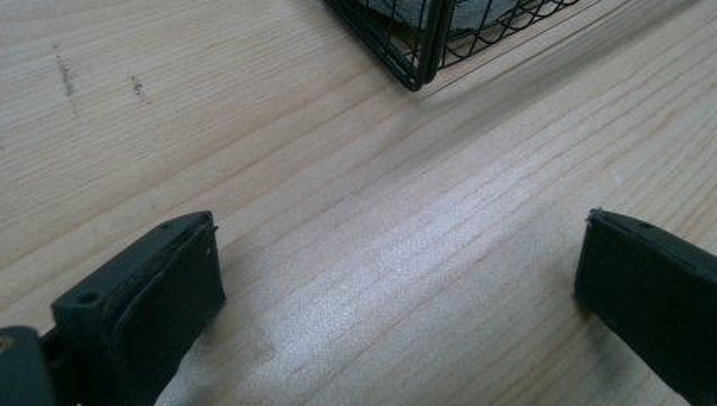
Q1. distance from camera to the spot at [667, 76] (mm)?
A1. 129mm.

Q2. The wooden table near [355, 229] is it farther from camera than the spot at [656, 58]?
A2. No.

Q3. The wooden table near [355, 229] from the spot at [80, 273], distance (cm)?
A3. 7.6cm.

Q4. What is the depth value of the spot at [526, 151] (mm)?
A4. 116mm.

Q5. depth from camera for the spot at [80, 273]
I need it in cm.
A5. 9.9cm.

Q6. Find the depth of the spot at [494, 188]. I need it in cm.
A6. 11.0cm.

